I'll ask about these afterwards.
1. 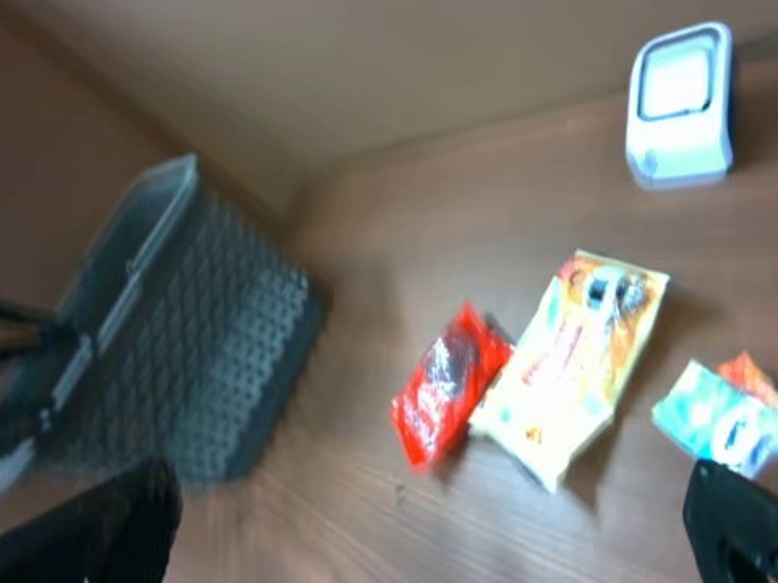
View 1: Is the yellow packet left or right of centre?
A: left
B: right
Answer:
B
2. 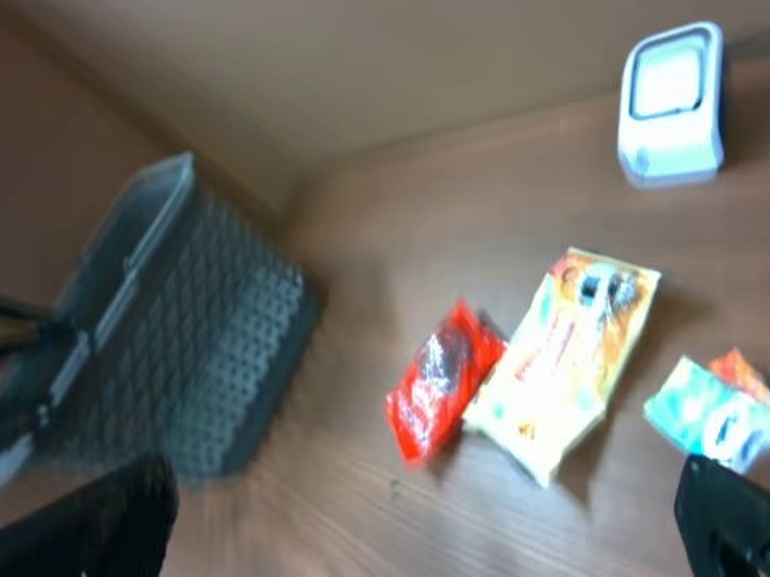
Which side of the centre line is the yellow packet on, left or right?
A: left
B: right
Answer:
B
